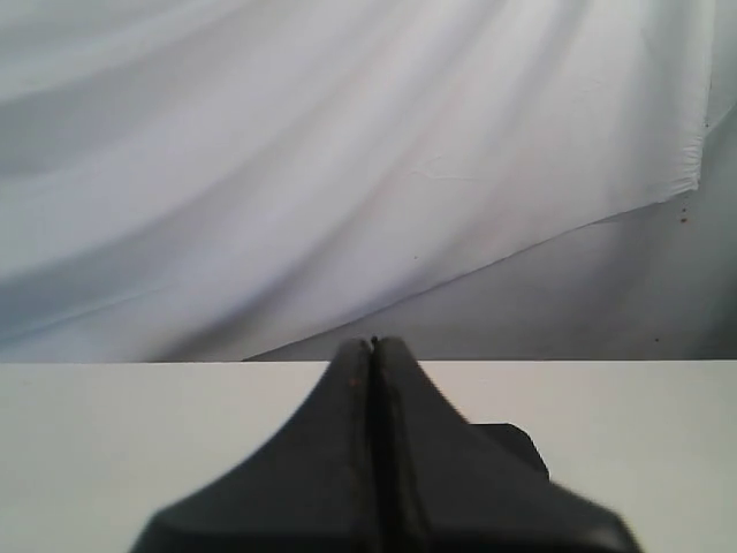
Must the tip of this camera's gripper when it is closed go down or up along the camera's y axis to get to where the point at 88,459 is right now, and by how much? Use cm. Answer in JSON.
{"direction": "down", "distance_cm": 18.6}

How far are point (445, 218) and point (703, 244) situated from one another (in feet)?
1.646

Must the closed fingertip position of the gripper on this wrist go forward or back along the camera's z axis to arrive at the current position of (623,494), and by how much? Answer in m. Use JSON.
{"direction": "forward", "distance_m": 0.446}

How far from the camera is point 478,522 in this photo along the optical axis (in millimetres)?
54

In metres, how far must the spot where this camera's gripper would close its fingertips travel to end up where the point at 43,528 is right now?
0.532

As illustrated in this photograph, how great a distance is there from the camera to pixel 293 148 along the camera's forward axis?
0.974 meters

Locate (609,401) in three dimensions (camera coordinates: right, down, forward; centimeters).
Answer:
(30.8, 19.0, 72.4)

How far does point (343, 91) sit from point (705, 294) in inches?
31.56

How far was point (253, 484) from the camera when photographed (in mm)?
64

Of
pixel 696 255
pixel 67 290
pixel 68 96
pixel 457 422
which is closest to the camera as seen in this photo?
pixel 457 422

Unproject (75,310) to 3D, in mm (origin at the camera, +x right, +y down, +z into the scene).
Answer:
(-526, 108, 1035)

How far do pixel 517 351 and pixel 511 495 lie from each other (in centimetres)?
113.0

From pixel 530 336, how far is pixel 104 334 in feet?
2.661

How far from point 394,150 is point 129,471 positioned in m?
0.642

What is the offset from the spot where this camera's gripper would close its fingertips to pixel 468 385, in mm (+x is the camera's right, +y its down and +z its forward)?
(133, 146, 634)

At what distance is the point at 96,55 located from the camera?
0.902m

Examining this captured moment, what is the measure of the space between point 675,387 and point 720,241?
466 mm

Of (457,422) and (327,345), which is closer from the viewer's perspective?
(457,422)

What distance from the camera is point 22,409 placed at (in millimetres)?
686

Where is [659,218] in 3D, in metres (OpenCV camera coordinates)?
(0.548, -0.061, 1.070)

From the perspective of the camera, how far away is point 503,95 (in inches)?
38.15

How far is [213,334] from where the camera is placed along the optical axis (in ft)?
3.479

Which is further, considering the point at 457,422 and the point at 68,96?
the point at 68,96

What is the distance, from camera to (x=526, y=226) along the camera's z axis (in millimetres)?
1056

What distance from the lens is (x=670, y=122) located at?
1005mm

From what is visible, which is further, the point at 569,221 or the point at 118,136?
the point at 569,221

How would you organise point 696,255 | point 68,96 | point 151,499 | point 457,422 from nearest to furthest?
point 457,422
point 151,499
point 68,96
point 696,255
